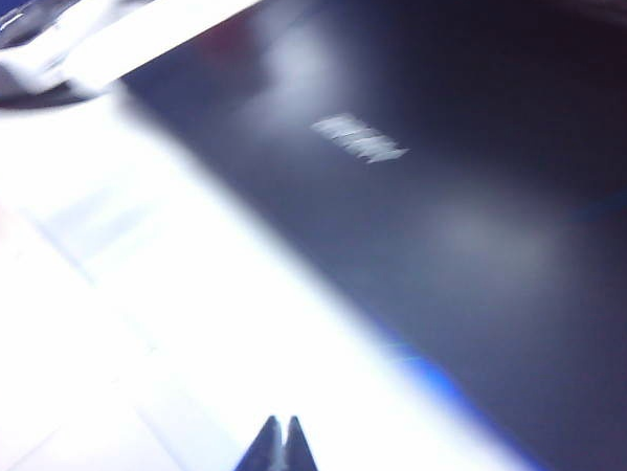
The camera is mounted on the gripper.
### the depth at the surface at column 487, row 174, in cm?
22 cm

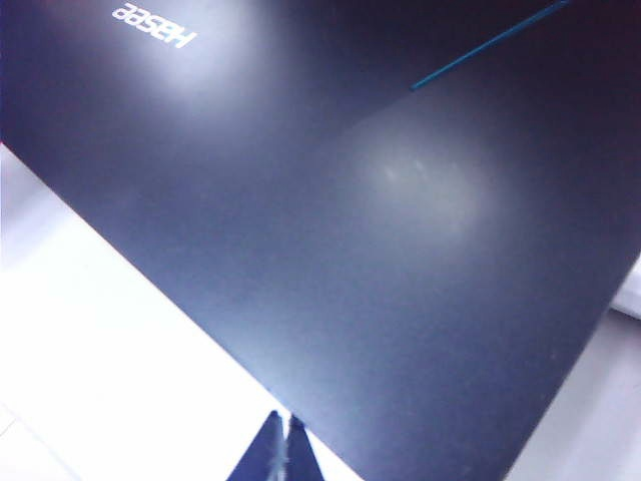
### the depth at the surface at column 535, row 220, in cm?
11 cm

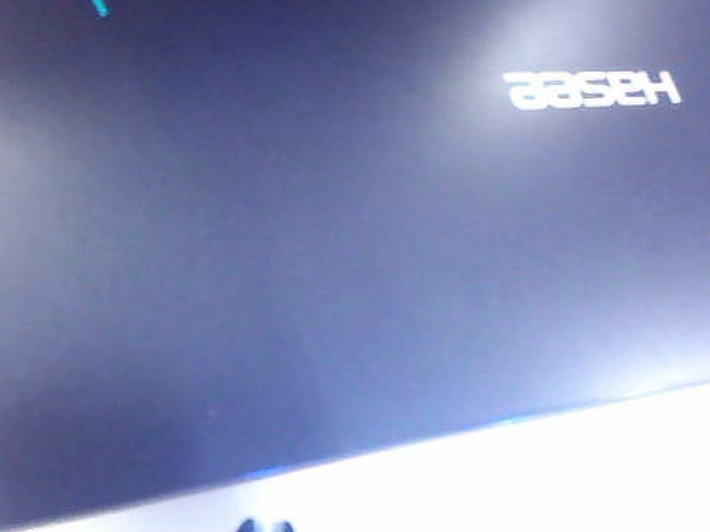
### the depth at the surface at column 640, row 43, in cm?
18 cm

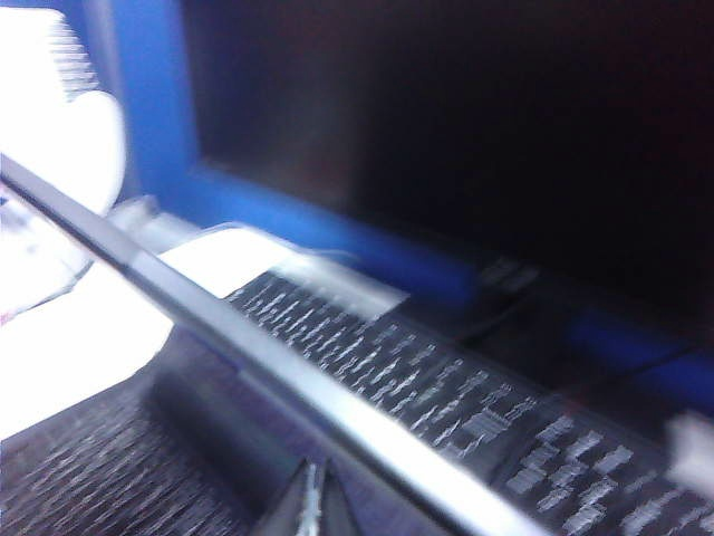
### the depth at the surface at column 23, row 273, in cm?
56 cm

